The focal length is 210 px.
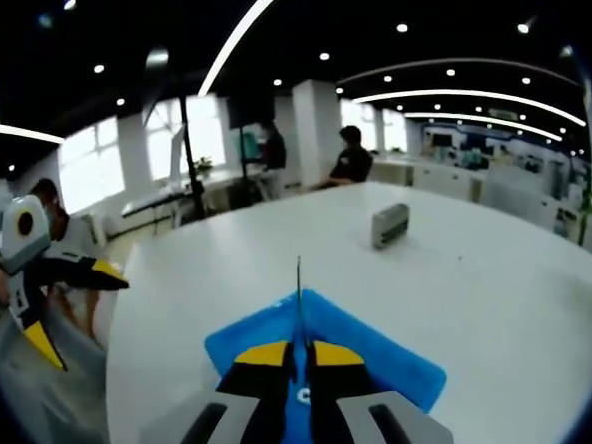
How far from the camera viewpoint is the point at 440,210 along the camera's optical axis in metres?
0.592

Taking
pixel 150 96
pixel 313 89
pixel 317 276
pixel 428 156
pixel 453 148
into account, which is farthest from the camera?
pixel 428 156

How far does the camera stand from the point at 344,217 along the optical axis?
1.932 feet

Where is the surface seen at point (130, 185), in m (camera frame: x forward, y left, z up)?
(3.043, 3.093, 0.747)

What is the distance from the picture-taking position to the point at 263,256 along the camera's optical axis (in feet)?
1.355

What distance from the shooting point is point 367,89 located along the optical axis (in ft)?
13.250

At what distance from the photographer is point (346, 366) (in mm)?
70

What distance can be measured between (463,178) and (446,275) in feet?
7.451

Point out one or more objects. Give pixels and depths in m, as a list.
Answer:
- container [386, 363]: 0.137 m

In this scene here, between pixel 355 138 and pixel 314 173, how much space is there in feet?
6.798

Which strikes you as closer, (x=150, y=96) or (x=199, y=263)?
(x=199, y=263)

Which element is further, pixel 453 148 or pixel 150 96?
pixel 453 148

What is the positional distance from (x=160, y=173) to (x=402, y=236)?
4120mm

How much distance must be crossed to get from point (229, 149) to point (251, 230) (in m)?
3.866

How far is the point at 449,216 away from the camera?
53.8 centimetres

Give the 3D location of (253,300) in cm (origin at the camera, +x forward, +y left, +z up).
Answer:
(28.8, 6.2, -11.3)

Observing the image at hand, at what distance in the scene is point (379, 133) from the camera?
515.5 centimetres

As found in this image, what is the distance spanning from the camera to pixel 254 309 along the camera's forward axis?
0.883 feet
